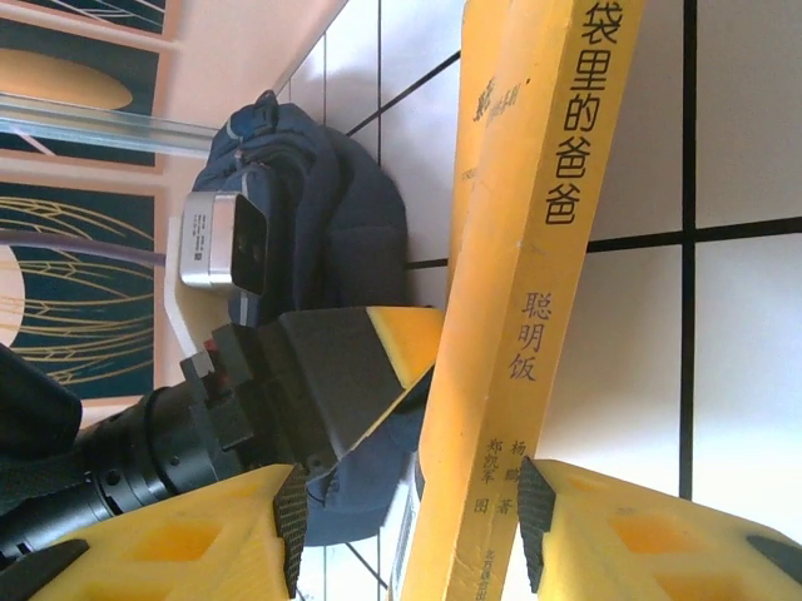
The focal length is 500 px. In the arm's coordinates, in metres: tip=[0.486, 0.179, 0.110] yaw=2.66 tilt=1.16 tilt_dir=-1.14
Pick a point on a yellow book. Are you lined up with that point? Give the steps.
Yellow book: at (526, 251)
Where the gripper would land if lowered straight down: (483, 477)
Error right in the image ≈ 0.018 m
Error up in the image ≈ 0.044 m
Image right, in the arm's axes = (cos(yaw), sin(yaw)) = (cos(2.66), sin(2.66)) = (-0.886, 0.463)
Image up, in the arm's axes = (-sin(yaw), cos(yaw)) = (-0.463, -0.886)
Move = error right × image right + error up × image up = 0.018 × (-0.886, 0.463) + 0.044 × (-0.463, -0.886) = (-0.036, -0.031) m
Goal = tip + move = (0.486, 0.179) + (-0.036, -0.031) = (0.450, 0.148) m
Length of the move = √((-0.036)² + (-0.031)²) = 0.048 m
Lined up (within 0.02 m)? 0.048 ≥ 0.02, so no
